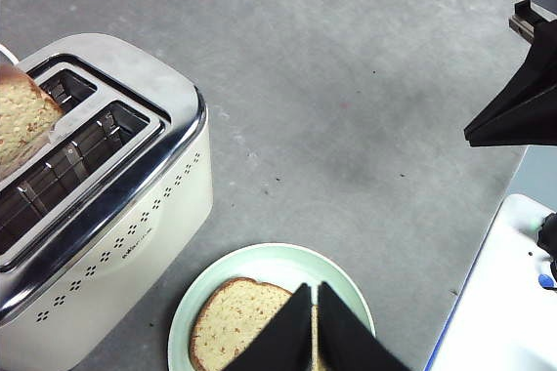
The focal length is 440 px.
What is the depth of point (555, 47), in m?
0.283
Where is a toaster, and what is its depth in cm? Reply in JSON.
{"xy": [103, 235], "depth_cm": 30.7}
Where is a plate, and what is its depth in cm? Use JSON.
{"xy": [278, 256], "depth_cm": 50.0}
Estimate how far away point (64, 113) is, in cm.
36.4
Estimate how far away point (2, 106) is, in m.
0.306
